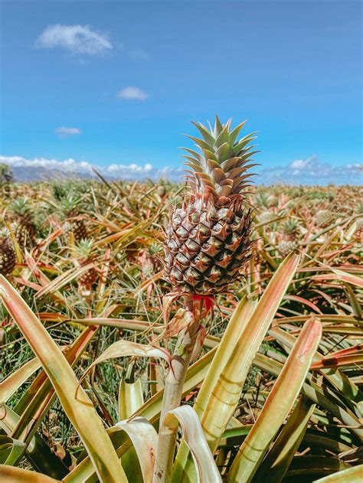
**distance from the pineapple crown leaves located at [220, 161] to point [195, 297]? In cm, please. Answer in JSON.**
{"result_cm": 20.7}

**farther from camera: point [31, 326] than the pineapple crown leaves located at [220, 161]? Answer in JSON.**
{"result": true}

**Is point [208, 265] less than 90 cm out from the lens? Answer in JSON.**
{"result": true}

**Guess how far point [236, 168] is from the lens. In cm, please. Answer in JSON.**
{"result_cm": 71.8}

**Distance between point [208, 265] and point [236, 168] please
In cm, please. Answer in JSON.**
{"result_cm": 15.1}

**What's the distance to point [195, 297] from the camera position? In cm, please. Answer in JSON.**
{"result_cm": 71.0}

